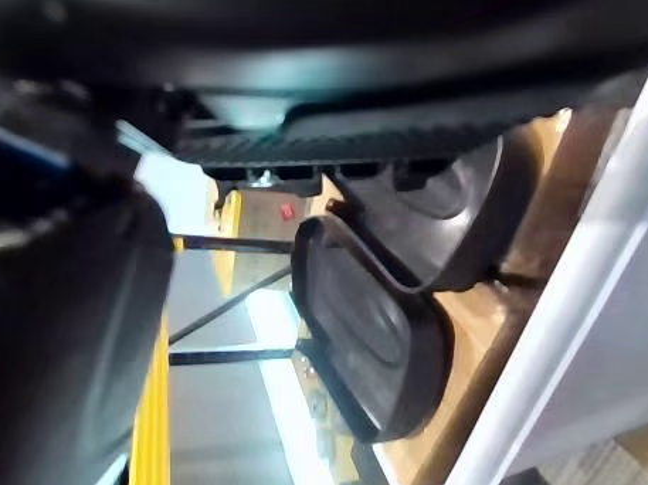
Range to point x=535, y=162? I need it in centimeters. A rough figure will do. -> 27 centimeters.
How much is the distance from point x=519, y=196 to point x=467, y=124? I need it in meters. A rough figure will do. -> 0.24 meters.
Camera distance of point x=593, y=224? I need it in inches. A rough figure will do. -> 10 inches.
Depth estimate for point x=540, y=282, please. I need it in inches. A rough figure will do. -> 11 inches.
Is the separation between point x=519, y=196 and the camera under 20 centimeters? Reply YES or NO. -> NO.
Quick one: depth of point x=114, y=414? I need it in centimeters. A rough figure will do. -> 7 centimeters.
